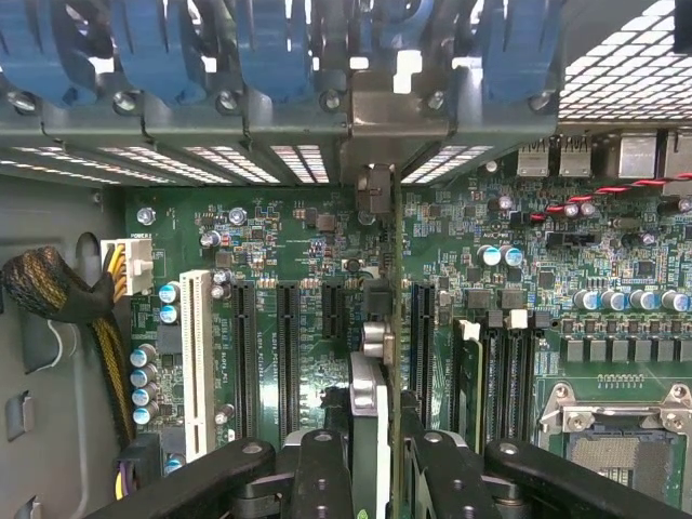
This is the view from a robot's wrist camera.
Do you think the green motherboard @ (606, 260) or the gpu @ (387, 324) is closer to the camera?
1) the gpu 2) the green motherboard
1) the gpu
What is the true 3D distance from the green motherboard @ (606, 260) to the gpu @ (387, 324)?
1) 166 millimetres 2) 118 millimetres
2) 118 millimetres
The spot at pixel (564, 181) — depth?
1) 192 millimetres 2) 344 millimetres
1) 192 millimetres
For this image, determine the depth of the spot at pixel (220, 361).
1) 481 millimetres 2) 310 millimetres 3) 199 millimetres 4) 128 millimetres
3) 199 millimetres
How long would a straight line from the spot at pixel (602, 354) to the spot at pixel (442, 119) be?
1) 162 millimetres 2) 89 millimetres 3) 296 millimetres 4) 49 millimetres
1) 162 millimetres
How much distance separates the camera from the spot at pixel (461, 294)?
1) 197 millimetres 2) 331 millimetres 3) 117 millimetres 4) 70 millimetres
1) 197 millimetres
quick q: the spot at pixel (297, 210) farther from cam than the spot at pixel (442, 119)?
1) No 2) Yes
2) Yes
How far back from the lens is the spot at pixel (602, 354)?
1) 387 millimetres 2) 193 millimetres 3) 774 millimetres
2) 193 millimetres
